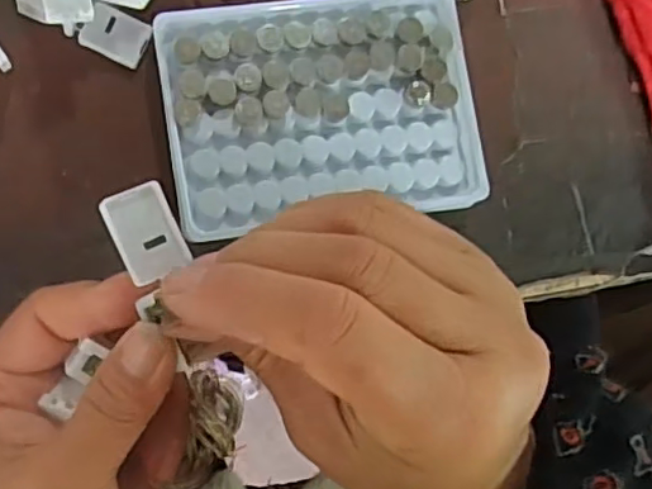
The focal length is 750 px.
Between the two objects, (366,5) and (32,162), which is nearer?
(32,162)

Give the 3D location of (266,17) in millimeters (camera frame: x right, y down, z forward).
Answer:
(-26, -96, 322)

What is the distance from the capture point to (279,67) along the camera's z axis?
12.35 inches

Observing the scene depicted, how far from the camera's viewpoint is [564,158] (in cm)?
36.5

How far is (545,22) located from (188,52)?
17.0 centimetres

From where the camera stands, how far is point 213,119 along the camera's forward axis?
0.307 m

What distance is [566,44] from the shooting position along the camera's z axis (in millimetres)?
372

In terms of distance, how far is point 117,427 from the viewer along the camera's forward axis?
0.208 m

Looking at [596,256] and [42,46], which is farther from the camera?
[596,256]

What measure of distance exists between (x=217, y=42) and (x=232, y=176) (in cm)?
5.5

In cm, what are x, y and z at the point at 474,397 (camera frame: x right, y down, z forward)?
(3.4, 3.6, 17.9)

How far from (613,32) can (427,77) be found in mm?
106

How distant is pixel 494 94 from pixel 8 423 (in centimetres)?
25.8

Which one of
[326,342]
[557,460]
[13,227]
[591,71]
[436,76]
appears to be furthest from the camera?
[591,71]

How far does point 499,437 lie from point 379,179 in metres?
0.158

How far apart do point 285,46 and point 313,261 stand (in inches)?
6.27

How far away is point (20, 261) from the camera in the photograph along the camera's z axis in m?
0.292

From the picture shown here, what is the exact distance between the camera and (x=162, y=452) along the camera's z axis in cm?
23.2

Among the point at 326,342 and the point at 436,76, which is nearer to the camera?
the point at 326,342

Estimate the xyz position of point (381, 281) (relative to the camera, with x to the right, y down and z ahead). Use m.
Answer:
(0.013, 0.009, 0.182)

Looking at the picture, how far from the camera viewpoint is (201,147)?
1.008 feet

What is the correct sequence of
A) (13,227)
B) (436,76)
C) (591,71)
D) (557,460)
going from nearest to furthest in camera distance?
(557,460)
(13,227)
(436,76)
(591,71)

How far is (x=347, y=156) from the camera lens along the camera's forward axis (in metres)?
0.322
